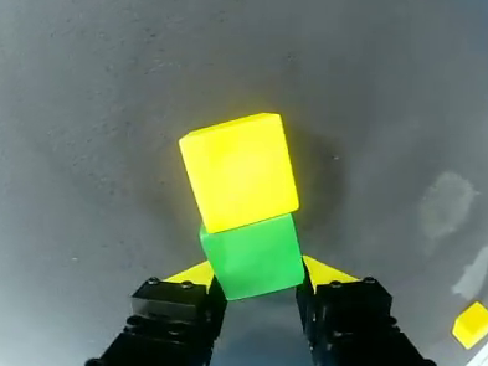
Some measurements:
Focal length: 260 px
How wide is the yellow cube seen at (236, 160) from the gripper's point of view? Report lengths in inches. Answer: 1.1
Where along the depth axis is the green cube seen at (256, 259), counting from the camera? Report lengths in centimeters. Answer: 7.6
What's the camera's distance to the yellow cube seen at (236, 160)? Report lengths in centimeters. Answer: 7.1
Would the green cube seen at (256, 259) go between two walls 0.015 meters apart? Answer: No.
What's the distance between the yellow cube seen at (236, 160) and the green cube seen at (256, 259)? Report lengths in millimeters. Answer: 31
